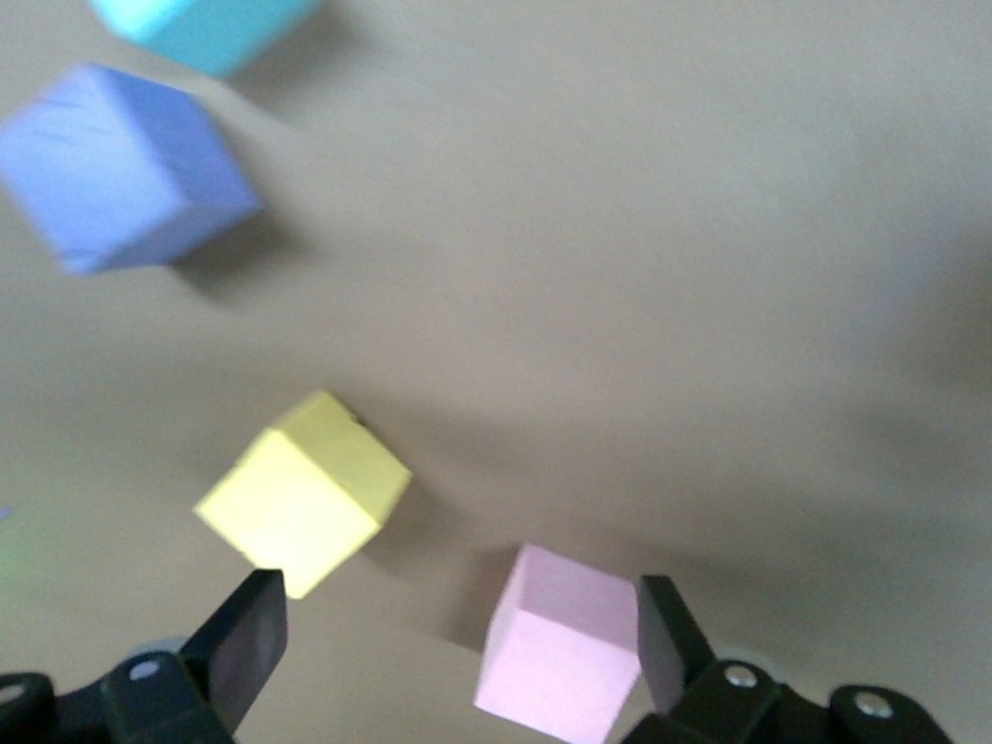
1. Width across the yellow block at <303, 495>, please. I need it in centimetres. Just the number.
7.9
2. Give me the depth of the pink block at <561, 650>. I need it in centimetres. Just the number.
26.1
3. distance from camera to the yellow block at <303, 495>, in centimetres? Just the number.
25.8
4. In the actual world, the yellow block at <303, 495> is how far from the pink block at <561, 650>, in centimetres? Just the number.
13.1
